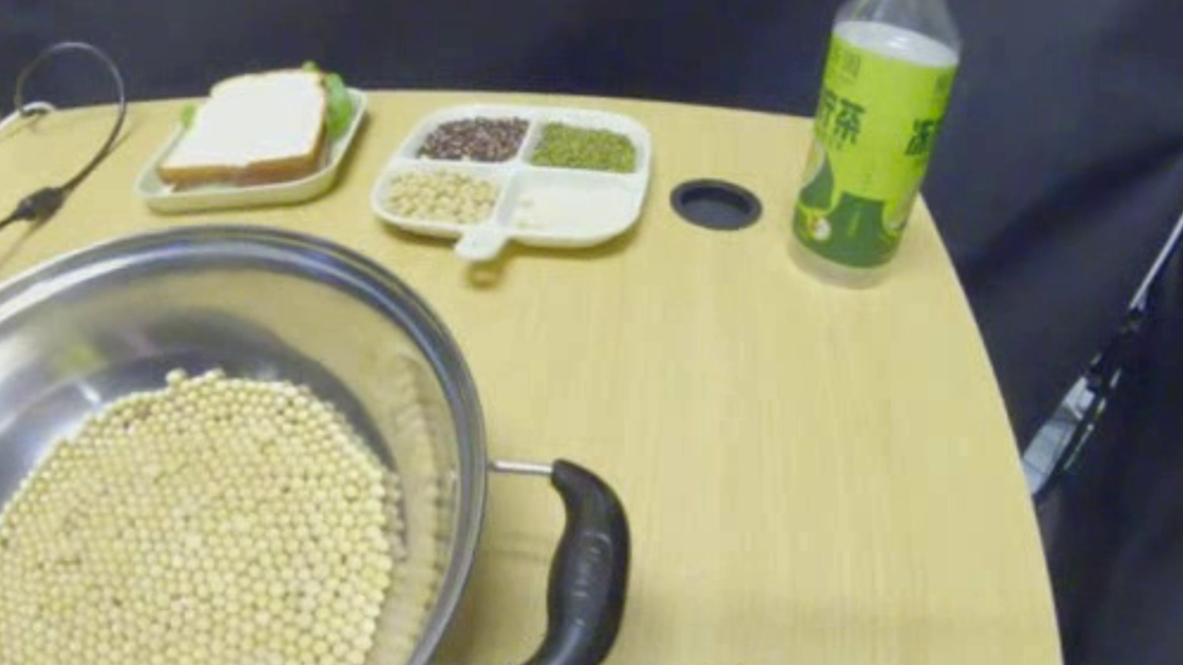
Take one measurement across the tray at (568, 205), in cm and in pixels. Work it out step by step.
Physical size ≈ 16.9 cm
Edges: (376, 181), (649, 181)
Size in pixels = 649 - 376 = 273 px
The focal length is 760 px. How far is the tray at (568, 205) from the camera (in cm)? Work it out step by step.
Depth = focal length * physical size / size in pixels = 760 * 16.9 / 273 = 47.0 cm
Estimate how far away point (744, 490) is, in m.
0.300
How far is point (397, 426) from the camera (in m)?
0.277
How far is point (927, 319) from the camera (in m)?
0.366
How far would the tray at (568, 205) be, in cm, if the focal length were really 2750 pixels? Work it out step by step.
Depth = focal length * physical size / size in pixels = 2750 * 16.9 / 273 = 170.2 cm
